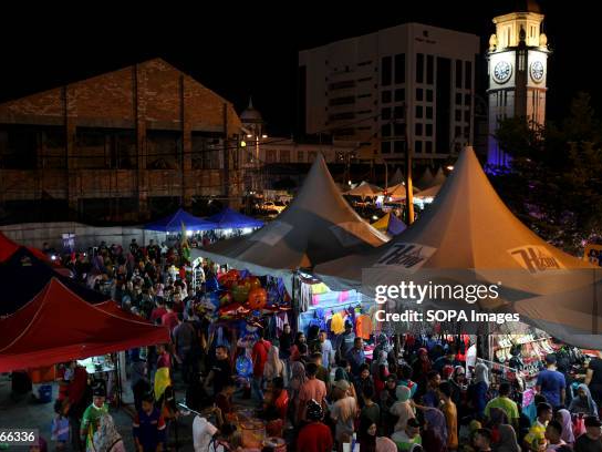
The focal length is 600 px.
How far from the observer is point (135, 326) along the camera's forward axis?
26.3ft

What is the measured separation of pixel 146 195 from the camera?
34.4 meters

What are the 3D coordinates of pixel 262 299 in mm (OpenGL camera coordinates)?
(-755, -1454, -11953)

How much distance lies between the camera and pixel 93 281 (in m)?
17.0

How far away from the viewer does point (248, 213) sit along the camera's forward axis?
34.0m

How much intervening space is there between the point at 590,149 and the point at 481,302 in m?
13.6

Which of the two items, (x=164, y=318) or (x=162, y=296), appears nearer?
(x=164, y=318)

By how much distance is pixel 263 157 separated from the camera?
2594 inches

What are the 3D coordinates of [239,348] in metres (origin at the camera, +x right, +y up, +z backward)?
(-1.08, -2.15, -10.63)

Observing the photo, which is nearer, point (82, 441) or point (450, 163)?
point (82, 441)

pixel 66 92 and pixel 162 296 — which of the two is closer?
pixel 162 296

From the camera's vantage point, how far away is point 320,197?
39.0 feet

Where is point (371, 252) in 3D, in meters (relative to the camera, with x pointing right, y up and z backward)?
(1.11, -0.41, -9.57)

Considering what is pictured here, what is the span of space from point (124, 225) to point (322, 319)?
62.5 ft

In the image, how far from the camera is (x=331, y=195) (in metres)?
11.9

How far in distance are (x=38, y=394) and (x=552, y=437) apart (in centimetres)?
788

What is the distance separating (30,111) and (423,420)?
29594 millimetres

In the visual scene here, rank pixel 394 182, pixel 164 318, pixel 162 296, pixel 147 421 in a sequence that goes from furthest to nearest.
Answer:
pixel 394 182, pixel 162 296, pixel 164 318, pixel 147 421

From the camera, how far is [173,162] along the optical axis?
37562 mm

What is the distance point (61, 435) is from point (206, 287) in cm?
755

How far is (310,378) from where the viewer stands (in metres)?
7.93

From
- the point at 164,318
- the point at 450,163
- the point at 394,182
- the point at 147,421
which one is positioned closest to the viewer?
the point at 147,421

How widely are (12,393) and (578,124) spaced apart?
19.4m
